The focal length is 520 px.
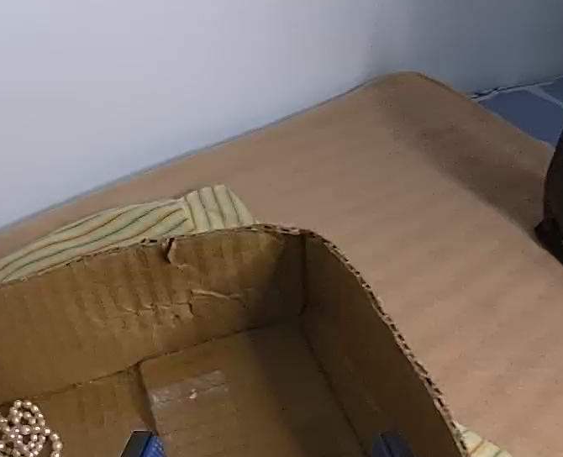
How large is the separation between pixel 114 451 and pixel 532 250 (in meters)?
0.275

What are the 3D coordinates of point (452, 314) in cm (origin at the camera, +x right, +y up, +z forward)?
(9.3, -4.5, 26.8)

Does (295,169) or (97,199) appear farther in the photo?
(295,169)

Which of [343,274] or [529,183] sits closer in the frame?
[343,274]

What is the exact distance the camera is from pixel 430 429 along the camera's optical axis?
0.484ft

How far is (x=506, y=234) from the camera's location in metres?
0.323

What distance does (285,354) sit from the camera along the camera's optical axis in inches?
9.06

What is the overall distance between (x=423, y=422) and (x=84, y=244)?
22.8 centimetres

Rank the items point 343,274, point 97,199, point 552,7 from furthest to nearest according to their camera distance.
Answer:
1. point 552,7
2. point 97,199
3. point 343,274

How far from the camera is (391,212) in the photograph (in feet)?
1.111

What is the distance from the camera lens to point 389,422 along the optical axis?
17.3cm

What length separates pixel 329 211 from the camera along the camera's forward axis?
33.8 centimetres

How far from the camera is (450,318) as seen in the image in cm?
26.6

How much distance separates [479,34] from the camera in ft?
1.759

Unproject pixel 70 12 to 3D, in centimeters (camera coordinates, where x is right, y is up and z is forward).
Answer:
(-13.4, 14.6, 29.7)

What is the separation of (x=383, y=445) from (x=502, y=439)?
0.457 feet

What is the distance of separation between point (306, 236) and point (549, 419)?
148mm

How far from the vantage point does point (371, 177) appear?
37.1 centimetres

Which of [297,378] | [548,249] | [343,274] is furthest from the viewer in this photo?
[548,249]

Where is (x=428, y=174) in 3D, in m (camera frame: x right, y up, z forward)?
(0.109, 0.043, 0.378)

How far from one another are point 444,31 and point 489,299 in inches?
13.44

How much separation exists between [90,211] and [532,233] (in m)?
0.300

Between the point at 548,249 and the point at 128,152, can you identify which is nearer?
the point at 548,249
